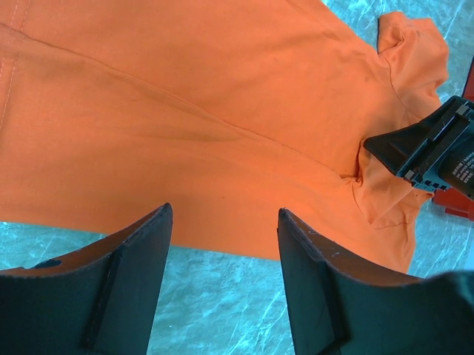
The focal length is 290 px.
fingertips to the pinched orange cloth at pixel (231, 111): 0.170 meters
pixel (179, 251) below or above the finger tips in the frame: below
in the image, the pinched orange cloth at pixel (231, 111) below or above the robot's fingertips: above
